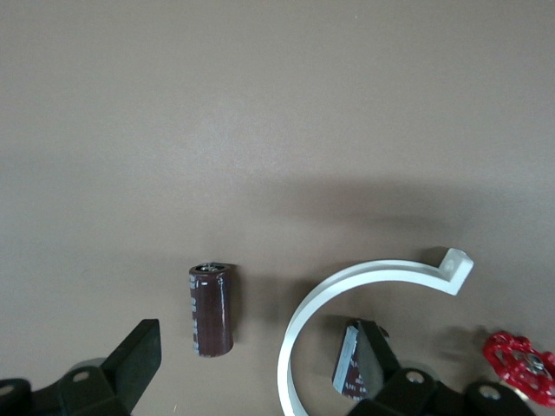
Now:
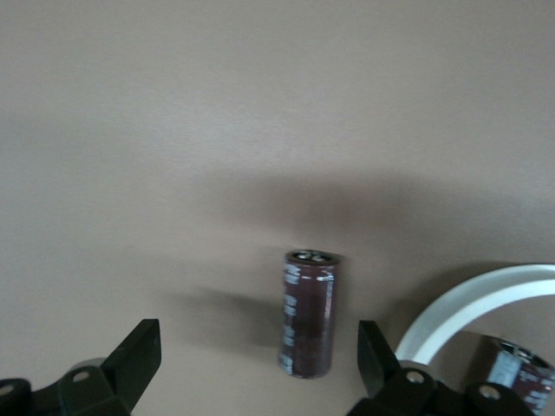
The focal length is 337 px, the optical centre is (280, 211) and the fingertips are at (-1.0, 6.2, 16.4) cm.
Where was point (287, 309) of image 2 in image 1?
[192, 307]
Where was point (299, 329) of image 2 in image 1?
[200, 321]
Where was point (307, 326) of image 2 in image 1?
[205, 318]
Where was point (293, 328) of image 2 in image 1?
[196, 320]
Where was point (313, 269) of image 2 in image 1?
[208, 277]
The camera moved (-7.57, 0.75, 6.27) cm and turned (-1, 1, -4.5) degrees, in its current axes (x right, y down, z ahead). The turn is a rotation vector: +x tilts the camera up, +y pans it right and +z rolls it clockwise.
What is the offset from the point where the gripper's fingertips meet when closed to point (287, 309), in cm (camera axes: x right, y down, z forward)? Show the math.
Match in image 1: (192, 307)
Lens distortion: small
Corrected for the turn = (192, 307) rotated by (1, -1, 4.5) degrees = (179, 294)
Parallax in x = 179 - 287 = -108 px
Pixels from centre = 179 - 280 = -101 px
Depth = (focal length * move right - pixels from centre * move ahead) / parallax = (337 * (-7.57) - (-101) * 6.27) / (-108) = (-2551.09 - (-633.27)) / (-108) = -1917.82 / (-108) = 17.8 cm
Right of the camera = (x - centre x) * depth / focal length = (287 - 280) * 17.8 / 337 = 0.4 cm
Down from the camera = (y - centre y) * depth / focal length = (309 - 211) * 17.8 / 337 = 5.2 cm
From the fingertips = (right, down, depth) - fingertips = (0.4, 5.2, 17.8) - (-1.0, 6.2, 16.4) = (1.4, -1.0, 1.4) cm
Would closing now pinch that exact spot? maybe
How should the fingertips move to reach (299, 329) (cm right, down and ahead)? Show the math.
Match in image 1: (200, 321)
Lens distortion: small
Corrected for the turn = (200, 321) rotated by (1, -1, 4.5) degrees = (186, 308)
Parallax in x = 186 - 299 = -113 px
Pixels from centre = 186 - 280 = -94 px
Depth = (focal length * move right - pixels from centre * move ahead) / parallax = (337 * (-7.57) - (-94) * 6.27) / (-113) = (-2551.09 - (-589.38)) / (-113) = -1961.71 / (-113) = 17.4 cm
Right of the camera = (x - centre x) * depth / focal length = (299 - 280) * 17.4 / 337 = 1.0 cm
Down from the camera = (y - centre y) * depth / focal length = (329 - 211) * 17.4 / 337 = 6.1 cm
From the fingertips = (right, down, depth) - fingertips = (1.0, 6.1, 17.4) - (-1.0, 6.2, 16.4) = (2.0, -0.1, 1.0) cm
Would closing now pinch that exact spot? maybe
